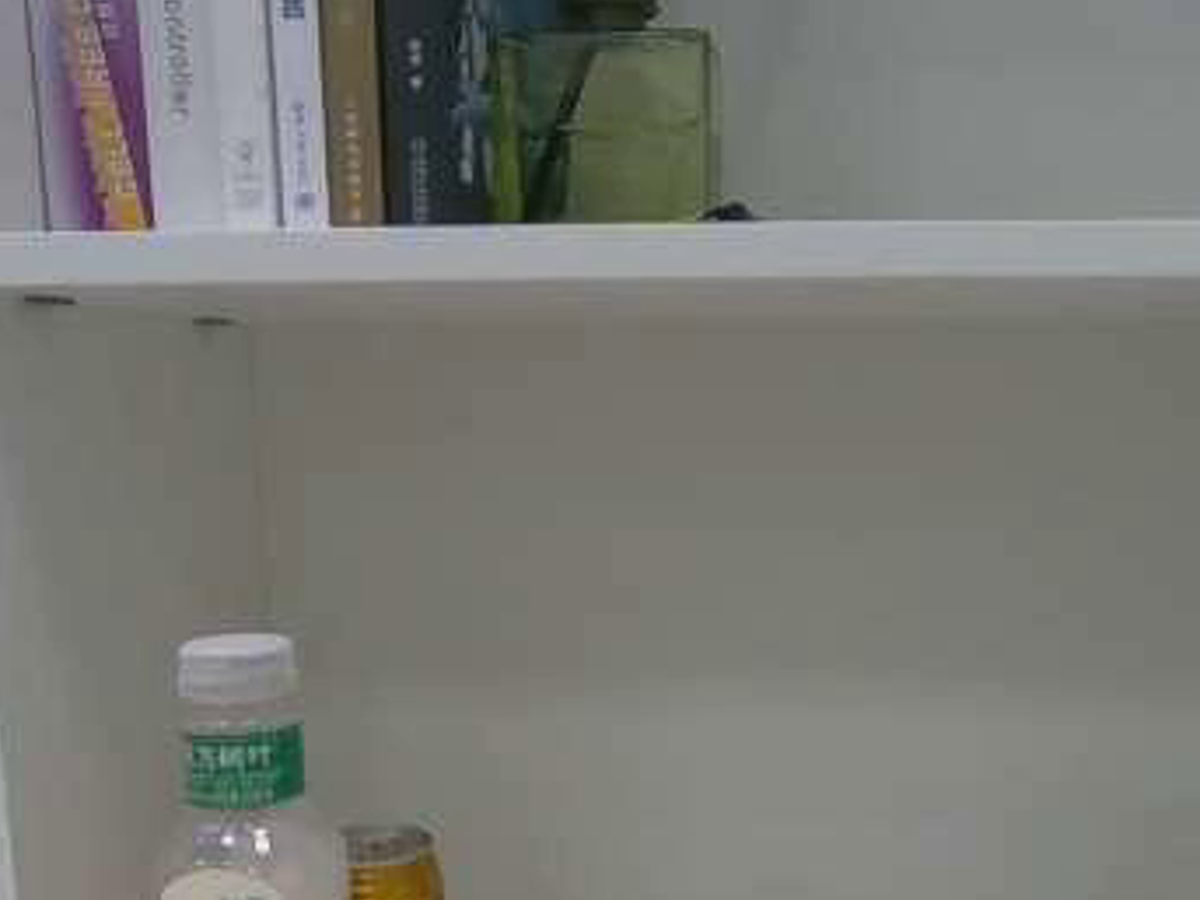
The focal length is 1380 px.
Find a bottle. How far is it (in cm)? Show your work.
Pixel: (250, 866)
Opposite edges: (174, 841), (334, 830)
Apparent size = √((334 - 174)² + (841 - 830)²) = 160 px
Real size ≈ 5.5 cm
Distance = focal length × real size / apparent size = 1380 × 5.5 / 160 = 47.4 cm
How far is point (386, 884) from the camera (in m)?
0.606
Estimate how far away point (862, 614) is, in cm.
71.1
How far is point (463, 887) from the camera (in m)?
0.752
